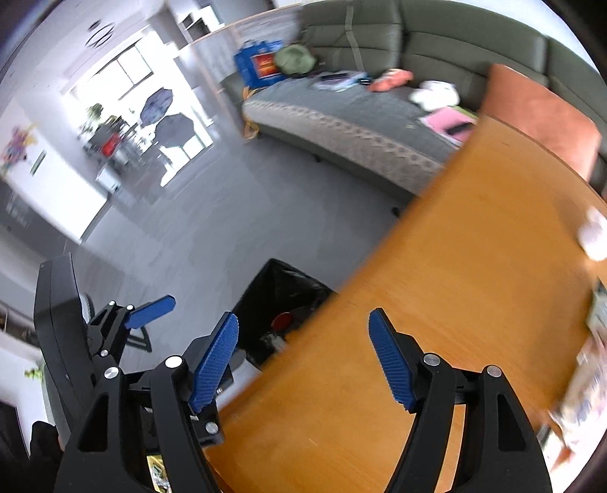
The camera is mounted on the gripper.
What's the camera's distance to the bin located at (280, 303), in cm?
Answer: Estimated at 87.0 centimeters.
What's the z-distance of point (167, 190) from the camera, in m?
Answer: 1.722 meters.
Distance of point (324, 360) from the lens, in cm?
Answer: I'd say 21.0 centimeters.
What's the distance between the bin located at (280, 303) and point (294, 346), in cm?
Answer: I'd say 65.5 centimeters.
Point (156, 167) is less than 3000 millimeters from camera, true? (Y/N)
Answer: Y
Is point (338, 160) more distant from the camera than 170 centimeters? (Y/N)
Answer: N
